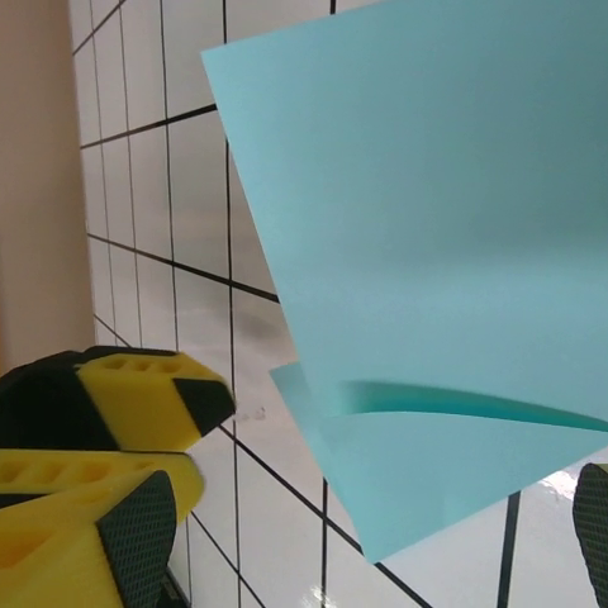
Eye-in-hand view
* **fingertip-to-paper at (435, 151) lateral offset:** Right 1.4 cm.
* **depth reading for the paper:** 11.4 cm.
